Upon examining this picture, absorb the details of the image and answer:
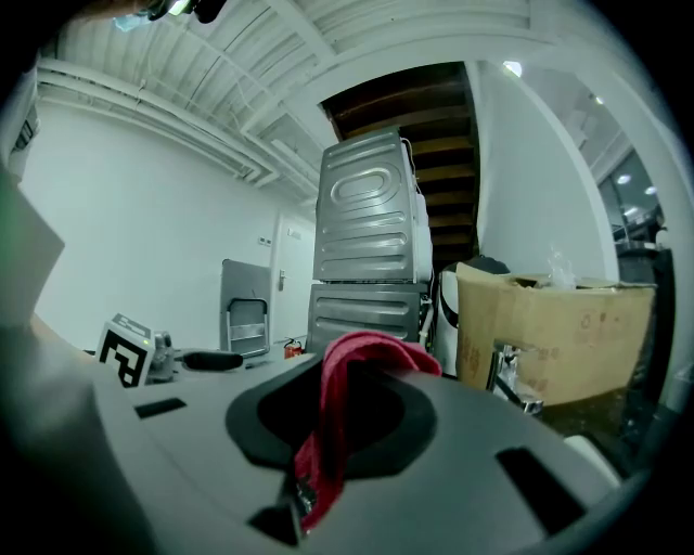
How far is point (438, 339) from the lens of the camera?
105.2 cm

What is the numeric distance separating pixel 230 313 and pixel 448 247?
108.74 inches

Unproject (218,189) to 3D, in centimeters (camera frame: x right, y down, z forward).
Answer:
(-143.3, -105.3, 156.3)

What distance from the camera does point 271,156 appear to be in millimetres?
1610

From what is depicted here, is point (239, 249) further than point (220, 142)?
Yes

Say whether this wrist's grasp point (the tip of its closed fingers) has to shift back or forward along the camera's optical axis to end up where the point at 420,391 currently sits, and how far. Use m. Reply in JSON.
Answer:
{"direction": "back", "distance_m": 0.050}

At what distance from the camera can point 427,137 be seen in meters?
1.13

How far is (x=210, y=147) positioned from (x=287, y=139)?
88.3 cm

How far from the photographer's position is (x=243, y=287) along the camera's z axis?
5.506 ft

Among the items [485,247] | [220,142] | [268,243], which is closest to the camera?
[220,142]

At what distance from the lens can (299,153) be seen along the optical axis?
1.62m

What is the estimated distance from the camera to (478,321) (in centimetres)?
38.0

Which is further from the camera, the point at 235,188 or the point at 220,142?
the point at 235,188

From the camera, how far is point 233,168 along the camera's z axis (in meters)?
1.58

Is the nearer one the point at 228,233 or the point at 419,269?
the point at 419,269

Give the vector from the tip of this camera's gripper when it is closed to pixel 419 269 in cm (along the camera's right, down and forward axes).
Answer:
(31.6, -8.2, 48.5)

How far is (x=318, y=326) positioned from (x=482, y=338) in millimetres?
638

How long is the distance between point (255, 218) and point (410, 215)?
81.89 inches

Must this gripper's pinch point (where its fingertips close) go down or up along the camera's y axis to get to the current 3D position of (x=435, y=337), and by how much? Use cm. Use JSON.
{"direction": "down", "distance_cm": 40.8}

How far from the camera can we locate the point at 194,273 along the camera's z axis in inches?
54.96

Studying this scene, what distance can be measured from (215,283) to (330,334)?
63.32 inches

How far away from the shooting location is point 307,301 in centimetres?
285.5

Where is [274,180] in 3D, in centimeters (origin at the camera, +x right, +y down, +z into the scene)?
(-93.2, -141.9, 211.6)

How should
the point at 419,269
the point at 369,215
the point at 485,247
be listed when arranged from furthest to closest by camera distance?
the point at 485,247 → the point at 369,215 → the point at 419,269

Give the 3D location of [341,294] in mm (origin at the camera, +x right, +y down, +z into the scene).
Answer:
(11, 76, 712)

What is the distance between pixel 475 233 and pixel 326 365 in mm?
2365

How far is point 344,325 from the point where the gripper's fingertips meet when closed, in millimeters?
603
